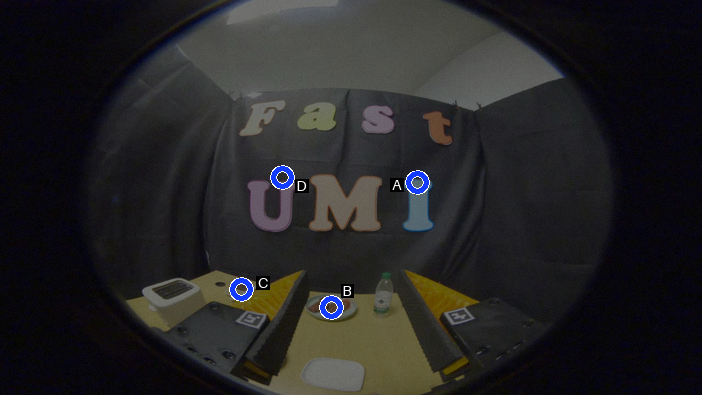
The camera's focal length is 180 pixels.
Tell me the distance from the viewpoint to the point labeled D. 851 millimeters.
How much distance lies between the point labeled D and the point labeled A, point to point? 672 millimeters.
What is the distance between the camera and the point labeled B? 585 millimeters.
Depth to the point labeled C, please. 604 millimeters.
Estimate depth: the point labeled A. 843 millimeters.
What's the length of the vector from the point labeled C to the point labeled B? 423 millimeters.
